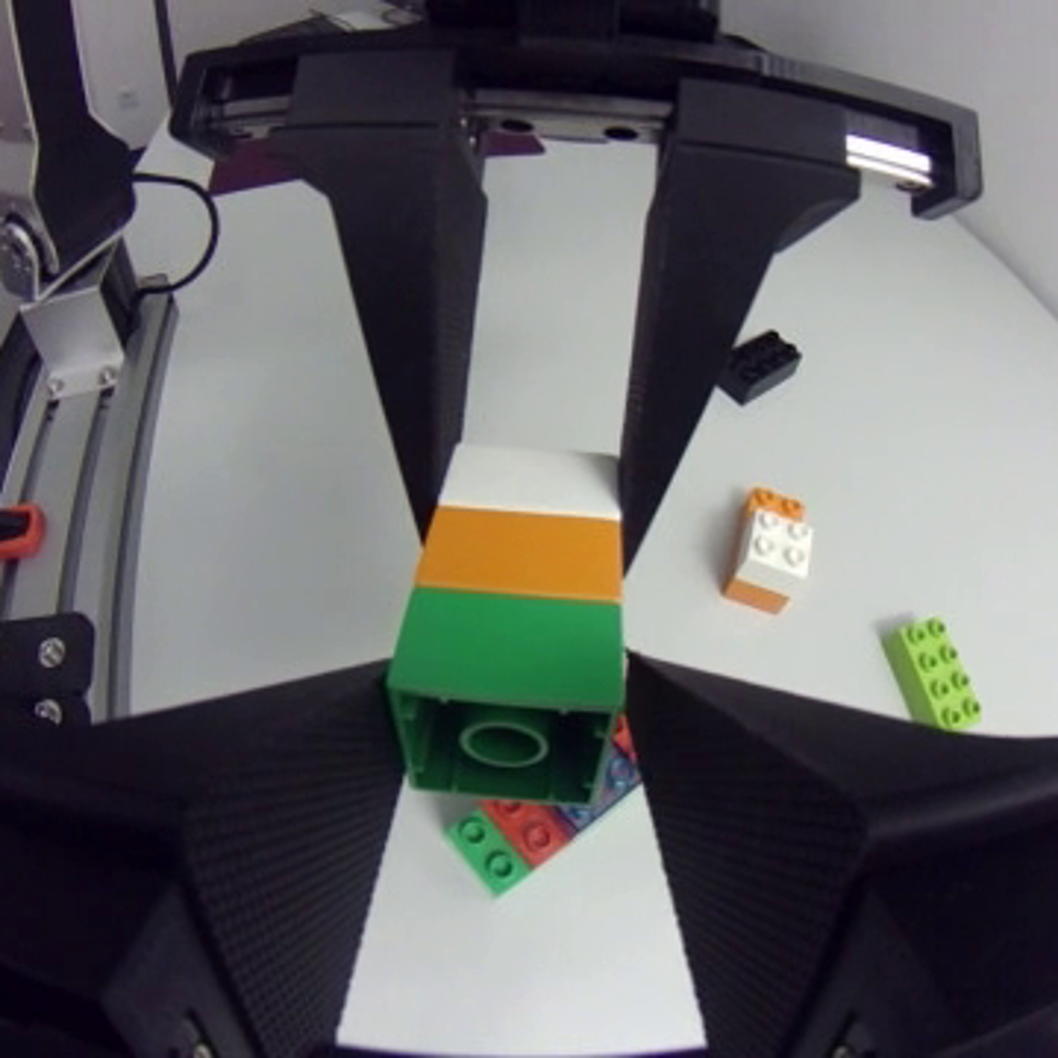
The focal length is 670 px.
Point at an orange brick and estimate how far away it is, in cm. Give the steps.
Pixel: (548, 556)
Endpoints: (424, 545), (621, 563)
Span in pixels = sqrt((621 - 424)**2 + (563 - 545)**2) = 198 px
Real span ~ 3.1 cm
Distance = focal length * real span / span in pixels = 670 * 3.1 / 198 = 10.5 cm
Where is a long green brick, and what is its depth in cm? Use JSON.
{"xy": [927, 665], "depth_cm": 28.7}
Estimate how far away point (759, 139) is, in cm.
9.1
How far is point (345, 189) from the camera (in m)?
0.10
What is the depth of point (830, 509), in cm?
37.1
